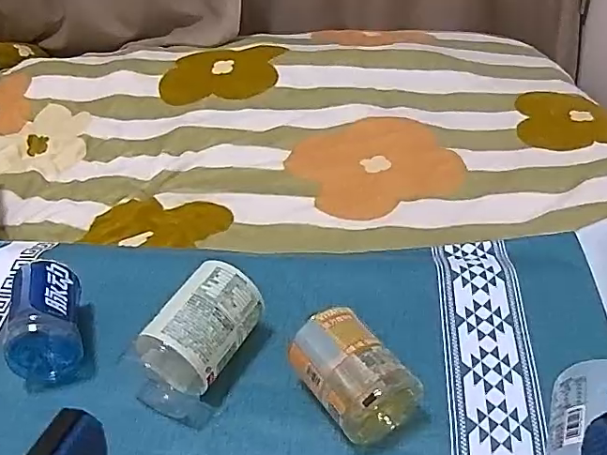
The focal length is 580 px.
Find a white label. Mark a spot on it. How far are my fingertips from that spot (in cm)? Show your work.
Where the fingertips would meet: pixel (342, 414), depth ≈ 12.9 cm
White label: pixel (214, 311), depth ≈ 39.9 cm
Forward = object depth - fingertip depth = 39.9 - 12.9 = 27.0 cm
Right of the fingertips ≈ -8.8 cm
Down from the fingertips ≈ 0.3 cm
Distance = √(forward² + right² + down²) = √(27.0² + (-8.8)² + 0.3²) = 28.4 cm
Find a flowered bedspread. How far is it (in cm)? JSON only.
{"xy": [328, 138], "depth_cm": 100.4}
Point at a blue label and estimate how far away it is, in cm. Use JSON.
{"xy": [47, 286], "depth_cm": 42.2}
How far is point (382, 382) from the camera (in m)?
0.353
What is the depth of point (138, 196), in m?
0.923
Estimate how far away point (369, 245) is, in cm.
81.0
